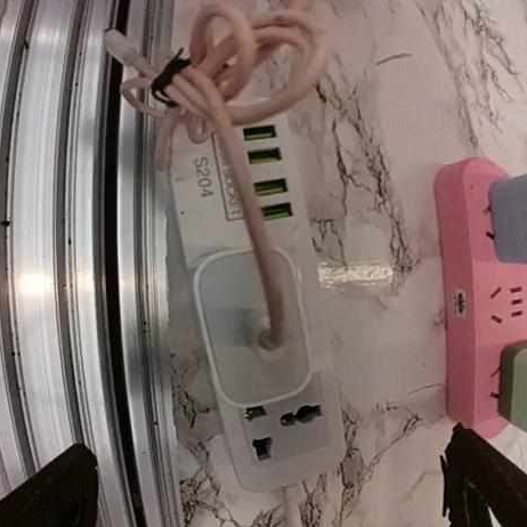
**Sideways, where's the pink socket block at (502, 305) compared to the fingertips? (Unit: inches)**
right by 4.8

**How much more must the gripper move forward for its fingers to be level with the pink socket block at (502, 305)? (Unit: inches) Leave out the unit.**
3.4

